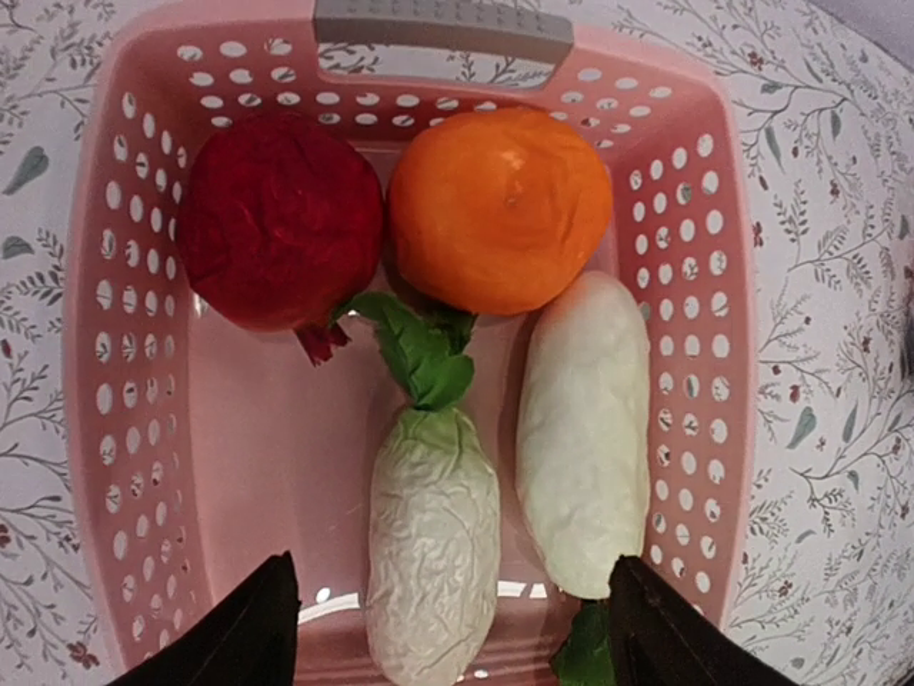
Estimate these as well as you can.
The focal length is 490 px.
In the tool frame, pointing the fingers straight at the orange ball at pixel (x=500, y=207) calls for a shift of 0.6in right and 2.3in up.
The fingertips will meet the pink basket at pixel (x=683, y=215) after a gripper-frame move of 3.4in right, 2.2in up and 4.3in forward.
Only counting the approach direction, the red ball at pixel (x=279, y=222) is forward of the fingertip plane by 2.5in.
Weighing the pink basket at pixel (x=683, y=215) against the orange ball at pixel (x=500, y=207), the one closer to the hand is the orange ball.
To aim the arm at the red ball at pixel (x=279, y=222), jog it 1.9in left and 2.4in up.
